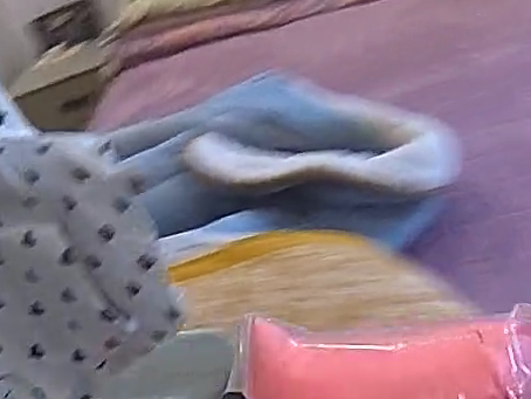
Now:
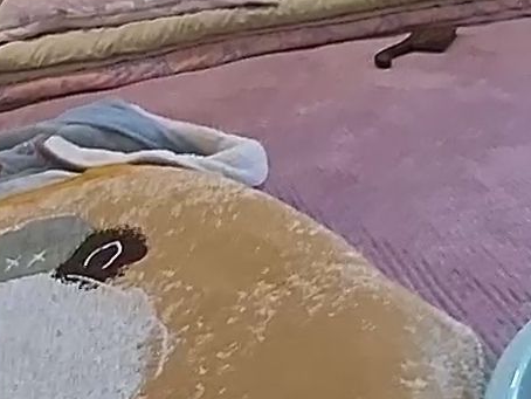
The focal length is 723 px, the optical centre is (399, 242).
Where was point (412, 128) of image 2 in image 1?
out of view
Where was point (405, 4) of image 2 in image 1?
out of view
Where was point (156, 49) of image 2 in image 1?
out of view
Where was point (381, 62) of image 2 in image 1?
out of view
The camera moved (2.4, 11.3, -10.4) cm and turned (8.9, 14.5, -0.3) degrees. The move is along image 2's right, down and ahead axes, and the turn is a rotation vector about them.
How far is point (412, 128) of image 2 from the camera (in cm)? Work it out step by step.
Match in image 1: out of view, so can't triangulate
Depth ≈ 108.2 cm
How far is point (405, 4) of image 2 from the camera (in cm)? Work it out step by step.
Match in image 1: out of view, so can't triangulate
Depth ≈ 169.3 cm
